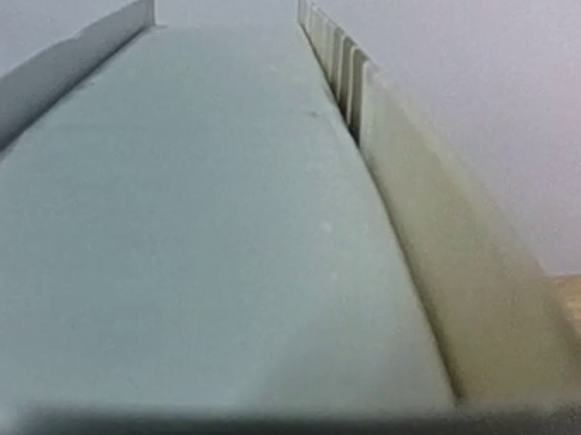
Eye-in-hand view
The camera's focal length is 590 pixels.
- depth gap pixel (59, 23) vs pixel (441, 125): 13.5 cm
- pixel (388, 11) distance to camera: 60.5 cm
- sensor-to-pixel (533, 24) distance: 55.2 cm
